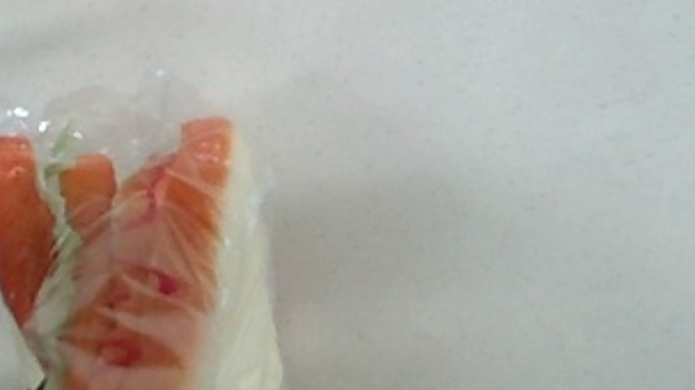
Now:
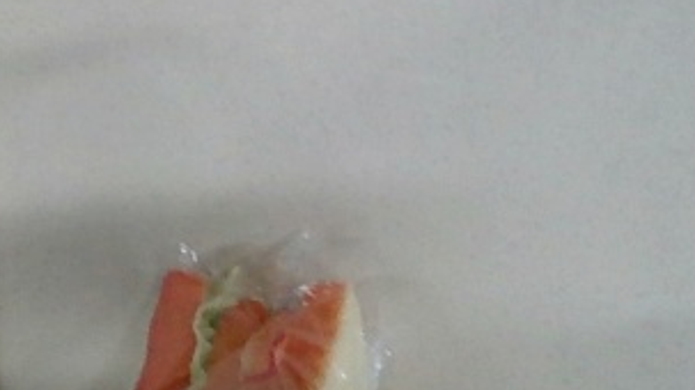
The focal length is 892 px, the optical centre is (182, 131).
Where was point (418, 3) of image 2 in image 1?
out of view
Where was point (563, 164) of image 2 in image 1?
out of view
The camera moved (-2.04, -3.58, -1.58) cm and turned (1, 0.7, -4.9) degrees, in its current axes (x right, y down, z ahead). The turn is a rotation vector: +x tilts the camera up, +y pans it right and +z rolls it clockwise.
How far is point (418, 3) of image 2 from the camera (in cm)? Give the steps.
Match in image 1: out of view, so can't triangulate
Depth by eye ≈ 23.4 cm
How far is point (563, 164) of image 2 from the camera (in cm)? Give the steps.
Match in image 1: out of view, so can't triangulate
Depth by eye ≈ 23.1 cm
